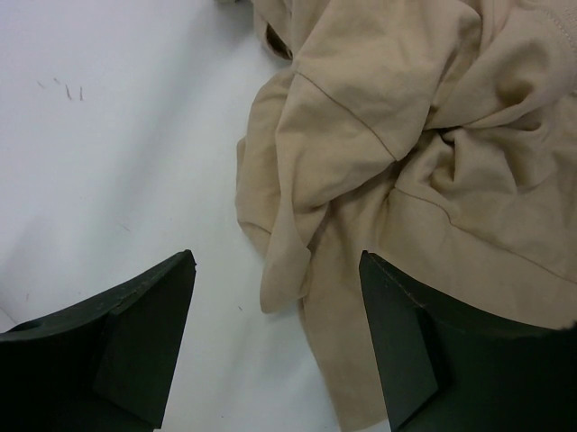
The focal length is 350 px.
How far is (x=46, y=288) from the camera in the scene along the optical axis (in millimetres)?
354

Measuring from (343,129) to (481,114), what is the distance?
7.3cm

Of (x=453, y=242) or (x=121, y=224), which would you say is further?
(x=121, y=224)

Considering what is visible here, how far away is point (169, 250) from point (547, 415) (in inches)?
11.78

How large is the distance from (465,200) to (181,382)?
0.882 feet

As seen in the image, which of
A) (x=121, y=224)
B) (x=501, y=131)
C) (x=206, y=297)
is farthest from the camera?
(x=121, y=224)

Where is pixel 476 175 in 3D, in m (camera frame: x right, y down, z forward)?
(0.107, -0.024, 0.203)

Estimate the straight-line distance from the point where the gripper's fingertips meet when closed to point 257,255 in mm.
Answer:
136

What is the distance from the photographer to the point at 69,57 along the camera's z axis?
35.0 cm

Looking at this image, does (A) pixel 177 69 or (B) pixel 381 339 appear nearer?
(B) pixel 381 339

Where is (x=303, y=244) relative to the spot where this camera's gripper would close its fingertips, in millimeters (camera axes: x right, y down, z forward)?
(13, -2, 59)

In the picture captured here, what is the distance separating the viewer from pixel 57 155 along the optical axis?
35.3cm

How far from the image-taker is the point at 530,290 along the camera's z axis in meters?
0.219

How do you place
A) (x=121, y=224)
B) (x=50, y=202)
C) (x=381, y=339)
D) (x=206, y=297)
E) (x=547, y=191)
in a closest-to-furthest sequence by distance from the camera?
(x=381, y=339)
(x=547, y=191)
(x=206, y=297)
(x=121, y=224)
(x=50, y=202)

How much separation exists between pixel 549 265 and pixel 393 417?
0.565 ft

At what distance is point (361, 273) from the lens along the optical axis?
147mm

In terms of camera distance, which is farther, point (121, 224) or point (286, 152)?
point (121, 224)

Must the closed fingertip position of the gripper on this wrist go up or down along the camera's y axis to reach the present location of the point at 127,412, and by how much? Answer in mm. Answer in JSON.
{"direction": "down", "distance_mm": 32}

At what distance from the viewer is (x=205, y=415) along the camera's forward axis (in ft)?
0.971

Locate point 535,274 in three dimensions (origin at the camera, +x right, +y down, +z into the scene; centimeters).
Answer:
(15.3, 3.7, 21.9)

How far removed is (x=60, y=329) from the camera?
0.069m

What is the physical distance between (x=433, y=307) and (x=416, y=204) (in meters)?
0.134

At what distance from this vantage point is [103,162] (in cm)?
33.5

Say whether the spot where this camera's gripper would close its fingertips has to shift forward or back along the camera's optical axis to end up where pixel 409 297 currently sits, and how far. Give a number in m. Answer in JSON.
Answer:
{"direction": "back", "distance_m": 0.057}

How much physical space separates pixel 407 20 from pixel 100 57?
293 millimetres

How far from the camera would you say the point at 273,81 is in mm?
240

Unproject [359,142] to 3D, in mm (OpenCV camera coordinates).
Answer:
(39, -43, 203)
